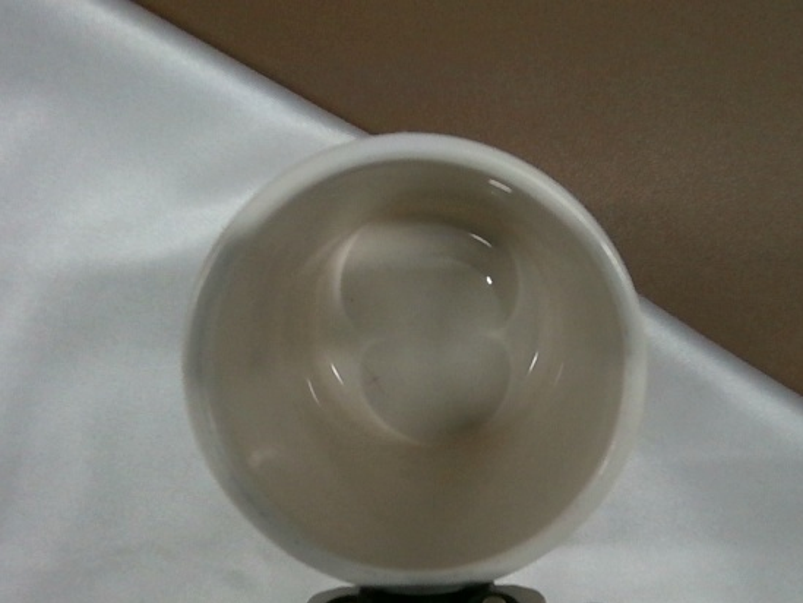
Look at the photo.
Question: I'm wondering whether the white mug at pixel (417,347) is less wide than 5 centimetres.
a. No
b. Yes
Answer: a

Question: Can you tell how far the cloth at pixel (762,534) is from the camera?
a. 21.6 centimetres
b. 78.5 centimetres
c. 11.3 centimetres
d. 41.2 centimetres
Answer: a

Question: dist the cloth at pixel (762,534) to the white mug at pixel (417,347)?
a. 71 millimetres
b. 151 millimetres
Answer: b

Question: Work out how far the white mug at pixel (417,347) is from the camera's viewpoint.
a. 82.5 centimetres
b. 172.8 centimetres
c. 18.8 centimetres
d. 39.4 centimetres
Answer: c

